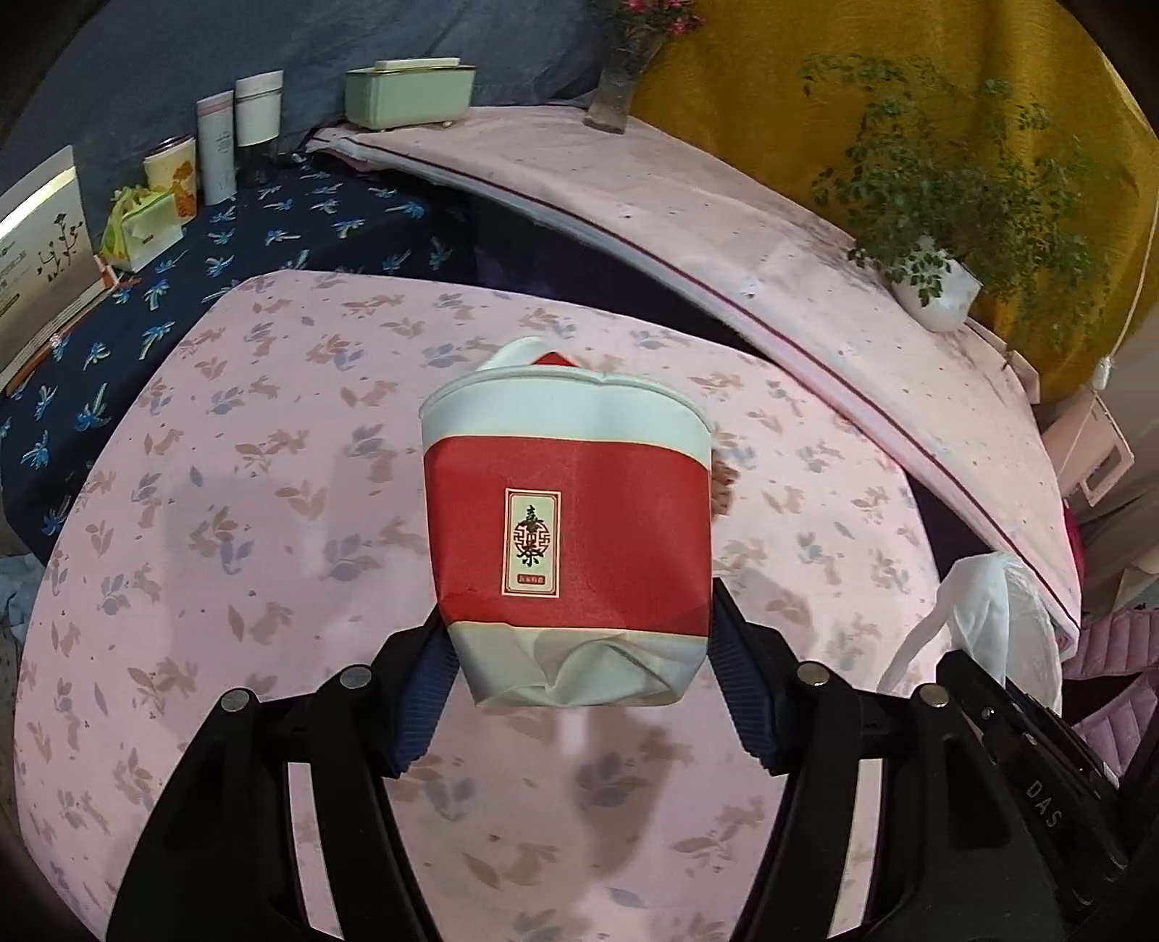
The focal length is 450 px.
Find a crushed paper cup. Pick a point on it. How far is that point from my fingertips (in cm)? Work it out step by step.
Where the fingertips would meet: pixel (580, 586), depth ≈ 13.1 cm
Crushed paper cup: pixel (568, 536), depth ≈ 10.5 cm
Ahead = object depth − fingertip depth = 10.5 − 13.1 = -2.6 cm
Right of the fingertips ≈ -0.3 cm
Down from the fingertips ≈ -1.9 cm
Straight-line distance = √(ahead² + right² + down²) = √((-2.6)² + (-0.3)² + (-1.9)²) = 3.2 cm
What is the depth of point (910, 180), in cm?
37.9
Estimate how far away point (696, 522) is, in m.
0.112
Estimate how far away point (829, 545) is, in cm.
27.1
